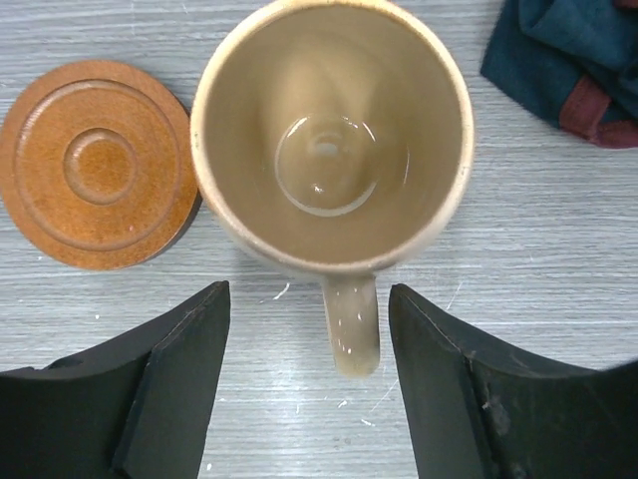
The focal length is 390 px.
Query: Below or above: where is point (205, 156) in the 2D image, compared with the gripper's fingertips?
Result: above
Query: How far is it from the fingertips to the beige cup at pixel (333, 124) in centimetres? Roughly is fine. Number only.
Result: 9
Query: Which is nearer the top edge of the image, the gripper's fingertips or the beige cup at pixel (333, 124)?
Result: the beige cup at pixel (333, 124)
